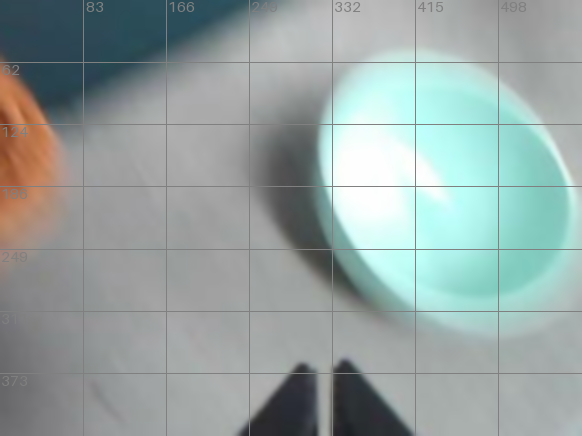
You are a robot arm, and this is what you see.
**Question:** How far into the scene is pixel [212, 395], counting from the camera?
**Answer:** Approx. 35.4 centimeters.

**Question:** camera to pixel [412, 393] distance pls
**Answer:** Approx. 38.1 centimeters.

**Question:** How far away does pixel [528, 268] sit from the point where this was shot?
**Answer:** Approx. 38.9 centimeters.

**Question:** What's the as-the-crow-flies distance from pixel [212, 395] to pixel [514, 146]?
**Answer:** Approx. 18.5 centimeters.

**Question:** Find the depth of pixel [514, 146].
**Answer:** Approx. 41.0 centimeters.

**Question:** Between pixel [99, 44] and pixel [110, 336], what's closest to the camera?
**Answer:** Pixel [110, 336].

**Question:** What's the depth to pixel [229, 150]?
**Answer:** Approx. 40.8 centimeters.

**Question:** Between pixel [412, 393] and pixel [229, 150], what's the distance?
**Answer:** Approx. 14.0 centimeters.

